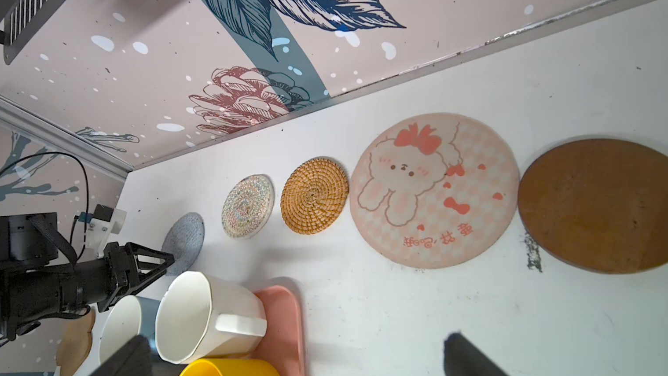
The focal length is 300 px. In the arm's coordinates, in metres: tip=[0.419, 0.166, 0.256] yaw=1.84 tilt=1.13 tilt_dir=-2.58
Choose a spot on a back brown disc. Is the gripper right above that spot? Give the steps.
Back brown disc: pixel (611, 202)
Going straight down, the gripper lands at: (433, 370)
Offset right in the image ≈ 0.168 m
Offset up in the image ≈ 0.104 m
Image right, in the arm's axes = (cos(yaw), sin(yaw)) = (cos(1.84), sin(1.84)) = (-0.266, 0.964)
Image up, in the arm's axes = (-sin(yaw), cos(yaw)) = (-0.964, -0.266)
Move = offset right · image right + offset up · image up = 0.168 · (-0.266, 0.964) + 0.104 · (-0.964, -0.266) = (-0.145, 0.134) m
Goal = tip + move = (0.419, 0.166) + (-0.145, 0.134) = (0.274, 0.300) m
Length of the move = √((-0.145)² + 0.134²) = 0.197 m
Lined up (within 0.02 m)? 0.197 ≥ 0.02, so no
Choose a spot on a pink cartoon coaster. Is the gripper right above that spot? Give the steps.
Pink cartoon coaster: pixel (434, 180)
Going straight down, the gripper lands at: (433, 370)
Offset right in the image ≈ 0.046 m
Offset up in the image ≈ 0.170 m
Image right, in the arm's axes = (cos(yaw), sin(yaw)) = (cos(1.84), sin(1.84)) = (-0.266, 0.964)
Image up, in the arm's axes = (-sin(yaw), cos(yaw)) = (-0.964, -0.266)
Move = offset right · image right + offset up · image up = 0.046 · (-0.266, 0.964) + 0.170 · (-0.964, -0.266) = (-0.176, -0.001) m
Goal = tip + move = (0.419, 0.166) + (-0.176, -0.001) = (0.243, 0.165) m
Length of the move = √((-0.176)² + (-0.001)²) = 0.176 m
Lined up (within 0.02 m)? 0.176 ≥ 0.02, so no
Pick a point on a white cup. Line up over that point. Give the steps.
White cup: pixel (211, 316)
Going straight down, the gripper lands at: (433, 370)
Offset right in the image ≈ -0.173 m
Offset up in the image ≈ 0.043 m
Image right, in the arm's axes = (cos(yaw), sin(yaw)) = (cos(1.84), sin(1.84)) = (-0.266, 0.964)
Image up, in the arm's axes = (-sin(yaw), cos(yaw)) = (-0.964, -0.266)
Move = offset right · image right + offset up · image up = -0.173 · (-0.266, 0.964) + 0.043 · (-0.964, -0.266) = (0.005, -0.178) m
Goal = tip + move = (0.419, 0.166) + (0.005, -0.178) = (0.424, -0.012) m
Length of the move = √(0.005² + (-0.178)²) = 0.178 m
Lined up already (within 0.02 m)? 0.178 ≥ 0.02, so no
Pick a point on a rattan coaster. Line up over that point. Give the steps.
Rattan coaster: pixel (314, 195)
Going straight down, the gripper lands at: (433, 370)
Offset right in the image ≈ -0.107 m
Offset up in the image ≈ 0.200 m
Image right, in the arm's axes = (cos(yaw), sin(yaw)) = (cos(1.84), sin(1.84)) = (-0.266, 0.964)
Image up, in the arm's axes = (-sin(yaw), cos(yaw)) = (-0.964, -0.266)
Move = offset right · image right + offset up · image up = -0.107 · (-0.266, 0.964) + 0.200 · (-0.964, -0.266) = (-0.164, -0.156) m
Goal = tip + move = (0.419, 0.166) + (-0.164, -0.156) = (0.255, 0.010) m
Length of the move = √((-0.164)² + (-0.156)²) = 0.226 m
Lined up already (within 0.02 m)? 0.226 ≥ 0.02, so no
